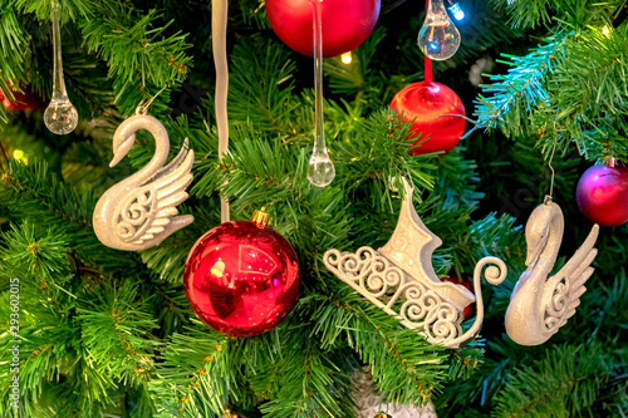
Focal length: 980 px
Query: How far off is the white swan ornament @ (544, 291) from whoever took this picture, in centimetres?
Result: 69.5 cm, roughly.
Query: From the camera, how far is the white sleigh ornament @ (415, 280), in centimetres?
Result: Roughly 69.2 cm from the viewpoint.
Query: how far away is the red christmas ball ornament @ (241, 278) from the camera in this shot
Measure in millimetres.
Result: 664 mm or so.
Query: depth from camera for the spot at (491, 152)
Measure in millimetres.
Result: About 930 mm.
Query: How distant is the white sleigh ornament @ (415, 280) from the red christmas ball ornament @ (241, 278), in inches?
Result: I get 4.9 in.
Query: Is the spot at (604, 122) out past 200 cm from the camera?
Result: no
